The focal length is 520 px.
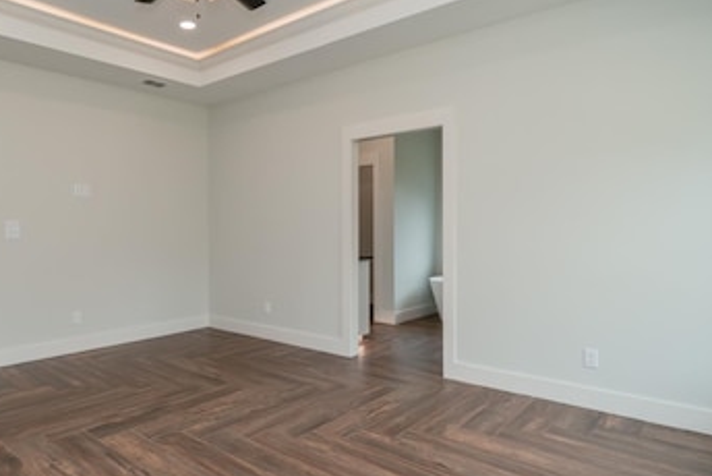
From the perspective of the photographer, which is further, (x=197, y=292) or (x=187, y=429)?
(x=197, y=292)

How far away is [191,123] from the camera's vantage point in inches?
234

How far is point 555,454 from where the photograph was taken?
3.06 m

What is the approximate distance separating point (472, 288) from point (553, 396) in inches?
36.1

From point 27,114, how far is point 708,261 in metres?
5.31

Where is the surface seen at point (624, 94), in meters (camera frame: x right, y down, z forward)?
(1.65, -0.92, 3.69)

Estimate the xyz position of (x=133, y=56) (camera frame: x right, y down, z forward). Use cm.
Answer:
(-213, -172, 462)

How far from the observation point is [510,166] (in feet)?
13.5

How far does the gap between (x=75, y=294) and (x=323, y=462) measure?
337cm

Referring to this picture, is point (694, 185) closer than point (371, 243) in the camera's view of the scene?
Yes

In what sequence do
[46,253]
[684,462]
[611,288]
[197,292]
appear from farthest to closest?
[197,292] > [46,253] > [611,288] > [684,462]

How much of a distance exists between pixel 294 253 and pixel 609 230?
2.84 m

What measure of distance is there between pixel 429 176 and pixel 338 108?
267cm

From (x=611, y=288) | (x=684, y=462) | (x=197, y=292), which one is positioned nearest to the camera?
(x=684, y=462)

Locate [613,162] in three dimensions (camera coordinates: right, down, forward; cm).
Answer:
(161, -49, 372)

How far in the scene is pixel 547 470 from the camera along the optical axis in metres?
2.85

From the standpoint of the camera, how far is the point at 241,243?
19.2 feet

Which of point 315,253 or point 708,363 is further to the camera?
point 315,253

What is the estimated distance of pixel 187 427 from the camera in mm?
3116

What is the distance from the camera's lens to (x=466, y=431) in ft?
10.9

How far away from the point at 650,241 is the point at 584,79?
1.14 metres

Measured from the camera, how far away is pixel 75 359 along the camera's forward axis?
14.8 ft

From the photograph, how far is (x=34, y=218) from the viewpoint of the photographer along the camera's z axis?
445 centimetres
